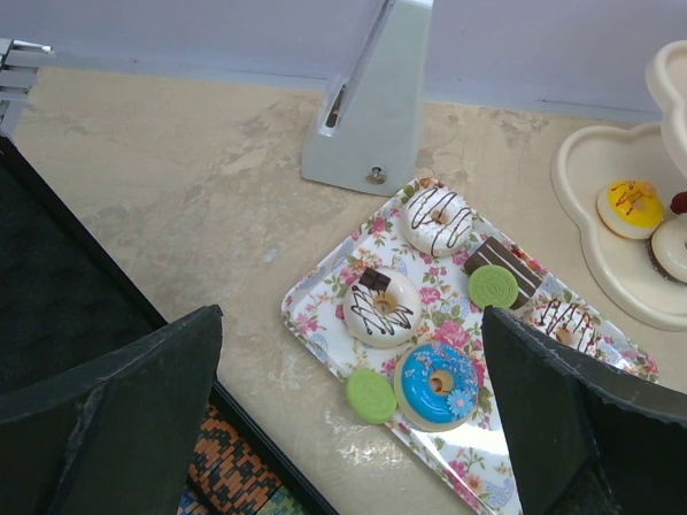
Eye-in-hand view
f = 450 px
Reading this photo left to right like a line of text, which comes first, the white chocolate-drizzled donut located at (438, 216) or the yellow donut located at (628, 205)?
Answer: the white chocolate-drizzled donut
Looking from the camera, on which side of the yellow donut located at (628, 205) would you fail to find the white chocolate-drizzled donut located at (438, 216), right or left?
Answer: right
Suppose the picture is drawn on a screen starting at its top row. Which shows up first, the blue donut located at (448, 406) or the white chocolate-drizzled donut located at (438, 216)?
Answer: the white chocolate-drizzled donut
